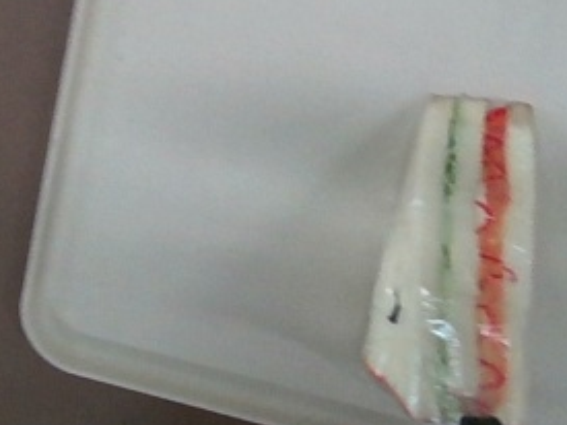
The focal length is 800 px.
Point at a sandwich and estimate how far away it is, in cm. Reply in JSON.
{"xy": [458, 285], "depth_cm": 35.0}
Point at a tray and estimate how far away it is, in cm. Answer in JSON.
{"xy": [223, 118], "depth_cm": 37.8}
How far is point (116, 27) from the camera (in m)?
0.368
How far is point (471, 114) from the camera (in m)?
0.362
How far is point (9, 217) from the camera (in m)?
0.401
